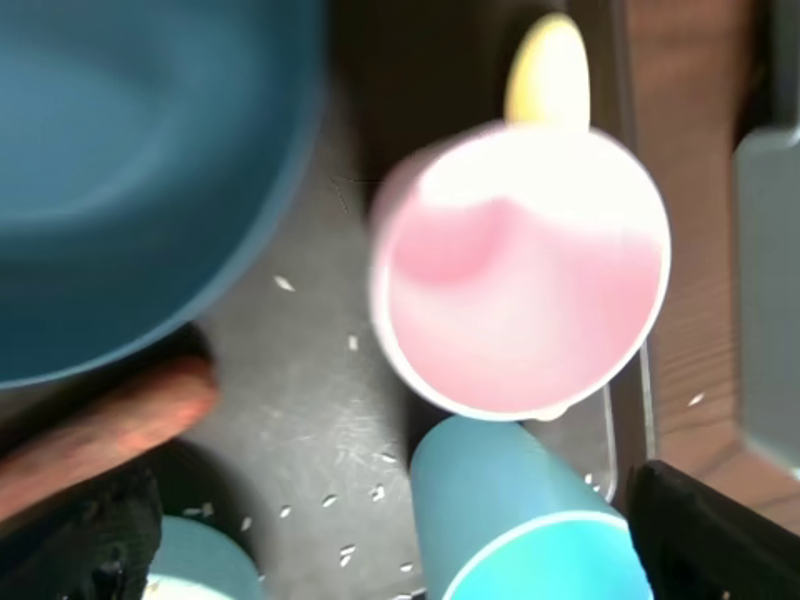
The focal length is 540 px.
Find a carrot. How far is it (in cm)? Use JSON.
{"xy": [142, 415], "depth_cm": 18.7}
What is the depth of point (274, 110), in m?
0.151
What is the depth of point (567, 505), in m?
0.163
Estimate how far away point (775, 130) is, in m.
0.202
